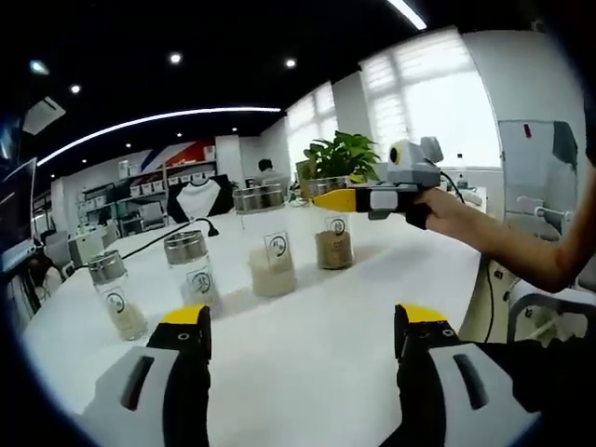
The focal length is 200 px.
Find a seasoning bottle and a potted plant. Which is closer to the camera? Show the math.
Seasoning bottle: at (259, 205), depth ≈ 19.0 cm
Potted plant: at (342, 158), depth ≈ 86.8 cm
Compare the depths: 19.0 < 86.8
Answer: seasoning bottle
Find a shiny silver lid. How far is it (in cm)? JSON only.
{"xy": [184, 247], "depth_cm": 15.4}
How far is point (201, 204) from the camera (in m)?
1.13
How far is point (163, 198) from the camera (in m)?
3.98
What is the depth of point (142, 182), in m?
3.70
